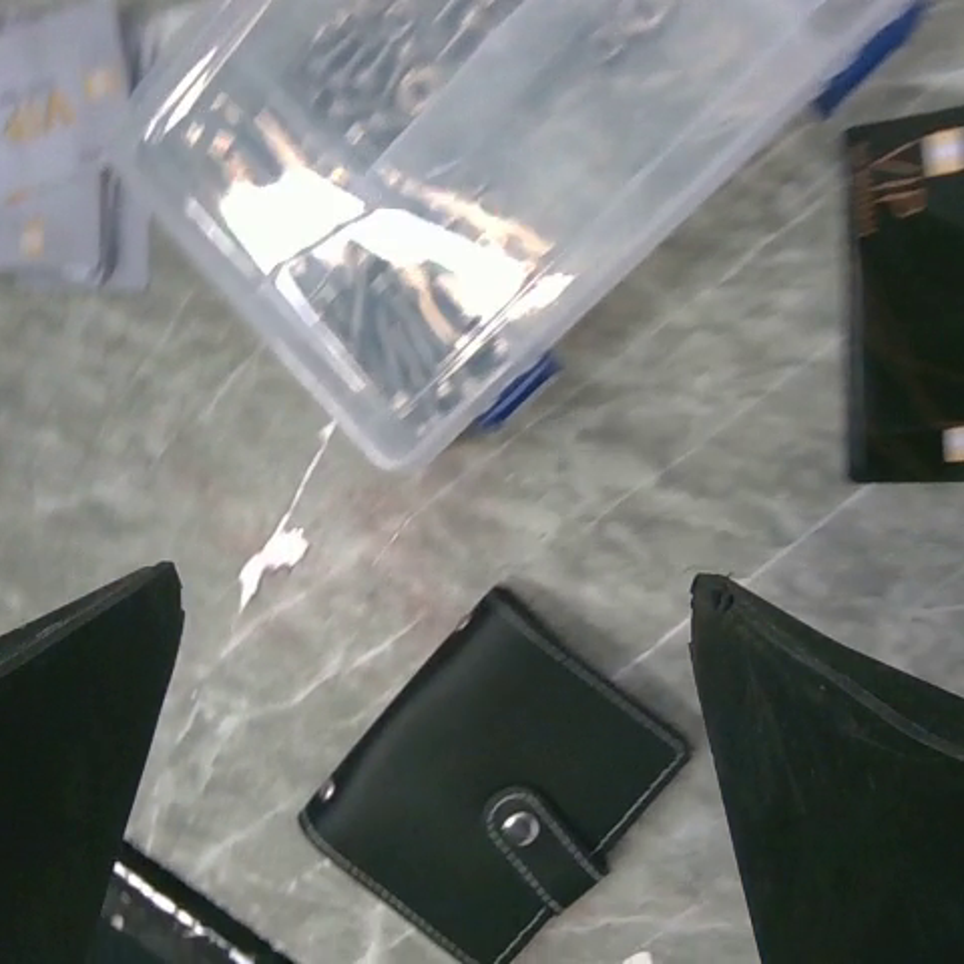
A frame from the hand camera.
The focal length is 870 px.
Determine where the thin credit card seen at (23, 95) lies with respect to the gripper's fingertips, reporting x, y, z in mm with camera axes x right, y up, z backward.
(-143, 148, -144)

